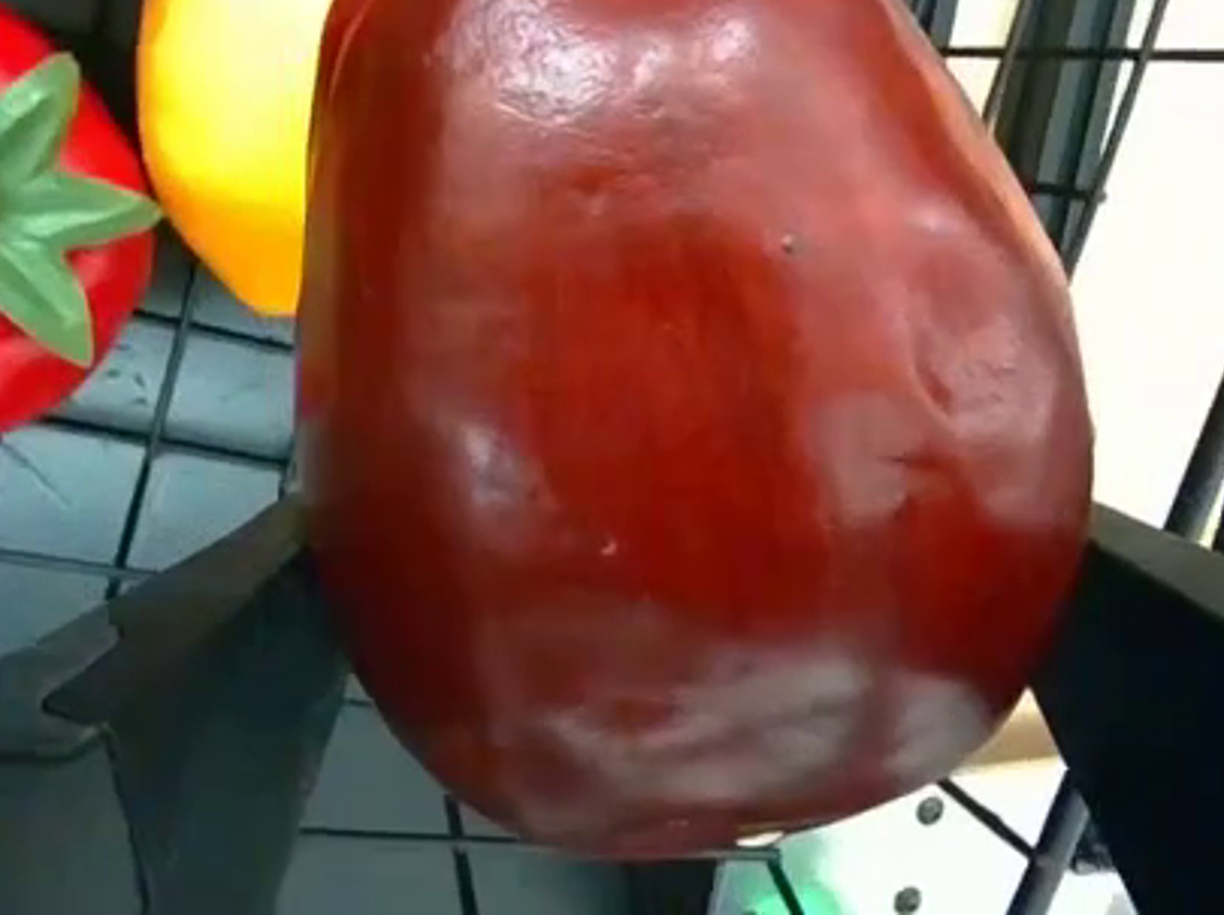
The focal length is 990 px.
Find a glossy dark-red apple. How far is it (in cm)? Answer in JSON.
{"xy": [690, 345], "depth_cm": 7.2}
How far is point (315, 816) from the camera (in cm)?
24.3
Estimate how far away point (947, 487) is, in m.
0.075
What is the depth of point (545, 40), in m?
0.072
